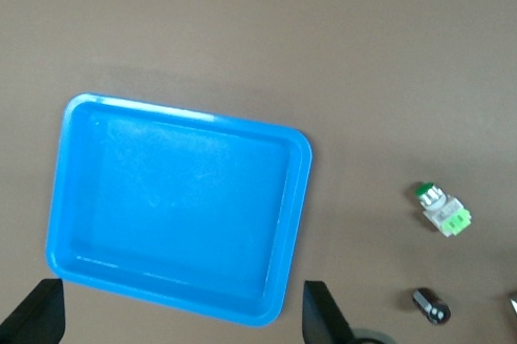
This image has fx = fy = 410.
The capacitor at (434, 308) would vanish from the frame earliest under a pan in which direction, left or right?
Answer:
left
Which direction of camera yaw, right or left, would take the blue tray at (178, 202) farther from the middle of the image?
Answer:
right
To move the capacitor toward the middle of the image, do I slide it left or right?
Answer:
left
